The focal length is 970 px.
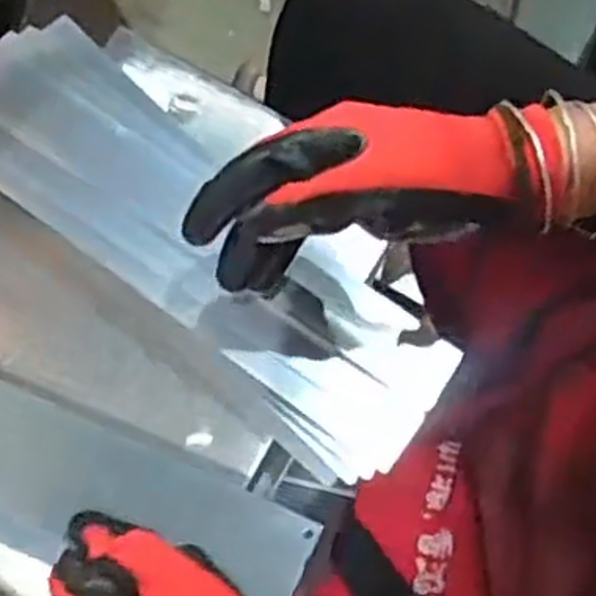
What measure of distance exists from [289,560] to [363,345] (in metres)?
0.123

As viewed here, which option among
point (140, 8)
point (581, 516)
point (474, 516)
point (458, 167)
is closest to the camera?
point (458, 167)

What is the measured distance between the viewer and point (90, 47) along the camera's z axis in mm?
606

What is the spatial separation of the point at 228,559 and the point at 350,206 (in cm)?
18.5

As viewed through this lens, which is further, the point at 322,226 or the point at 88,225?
the point at 88,225

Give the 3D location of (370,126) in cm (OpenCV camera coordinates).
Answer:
(3.1, -7.4, 41.6)

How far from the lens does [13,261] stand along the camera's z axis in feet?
1.908

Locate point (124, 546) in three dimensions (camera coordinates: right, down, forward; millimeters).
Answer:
(-77, 110, 449)

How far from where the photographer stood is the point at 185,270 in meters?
0.533

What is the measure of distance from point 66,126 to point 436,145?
250mm

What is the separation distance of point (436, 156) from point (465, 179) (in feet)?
0.052

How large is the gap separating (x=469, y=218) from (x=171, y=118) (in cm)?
23.6

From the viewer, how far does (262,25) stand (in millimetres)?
1273

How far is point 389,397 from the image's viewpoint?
1.731ft

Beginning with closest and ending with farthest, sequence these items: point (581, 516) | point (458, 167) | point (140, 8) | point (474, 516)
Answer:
1. point (458, 167)
2. point (581, 516)
3. point (474, 516)
4. point (140, 8)

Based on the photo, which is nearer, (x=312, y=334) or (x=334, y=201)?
(x=334, y=201)

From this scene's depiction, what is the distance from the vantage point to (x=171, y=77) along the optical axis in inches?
23.67

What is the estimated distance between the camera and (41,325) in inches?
22.93

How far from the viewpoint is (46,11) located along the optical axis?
31.36 inches

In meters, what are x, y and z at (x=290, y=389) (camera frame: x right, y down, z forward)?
(-0.003, 0.049, 0.530)

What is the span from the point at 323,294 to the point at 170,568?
0.176 m

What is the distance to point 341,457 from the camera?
526 mm

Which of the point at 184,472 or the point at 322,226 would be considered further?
the point at 184,472
